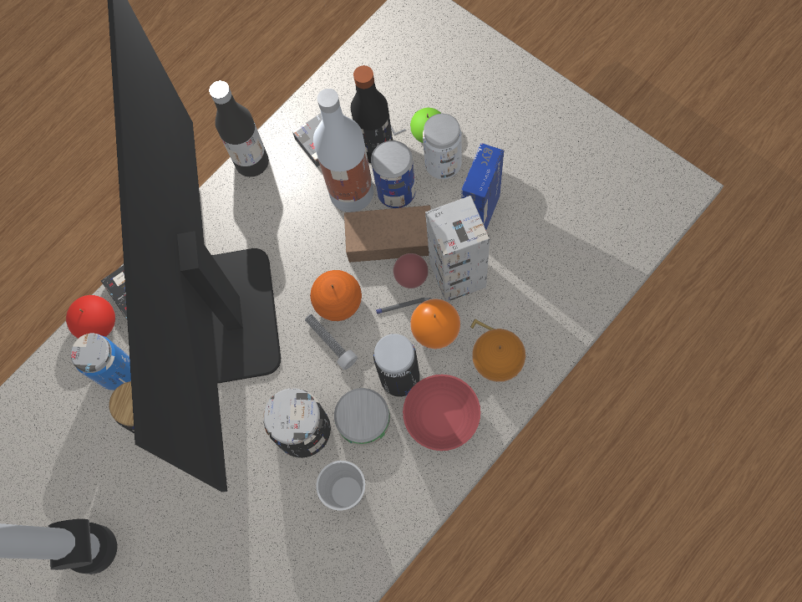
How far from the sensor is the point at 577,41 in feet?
8.163

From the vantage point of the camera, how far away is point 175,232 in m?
1.262

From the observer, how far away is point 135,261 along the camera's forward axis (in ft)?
3.445

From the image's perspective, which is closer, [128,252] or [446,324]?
[128,252]

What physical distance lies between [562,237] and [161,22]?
5.139 ft

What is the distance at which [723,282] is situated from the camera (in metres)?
2.242

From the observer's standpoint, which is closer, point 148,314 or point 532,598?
point 148,314

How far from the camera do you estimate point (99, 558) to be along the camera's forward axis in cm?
137.1

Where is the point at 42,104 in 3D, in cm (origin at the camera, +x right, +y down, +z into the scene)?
(-97.8, -53.6, 252.6)

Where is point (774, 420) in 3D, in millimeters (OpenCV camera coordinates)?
(858, 273, 2127)

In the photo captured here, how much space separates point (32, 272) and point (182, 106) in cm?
111.1

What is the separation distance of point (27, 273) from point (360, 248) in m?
1.237

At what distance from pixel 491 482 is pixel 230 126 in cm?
106.7

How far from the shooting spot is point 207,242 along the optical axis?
1.568 metres

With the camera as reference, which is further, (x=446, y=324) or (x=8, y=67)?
(x=8, y=67)

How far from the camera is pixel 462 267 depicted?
1384 mm

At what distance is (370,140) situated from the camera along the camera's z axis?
1.520 meters
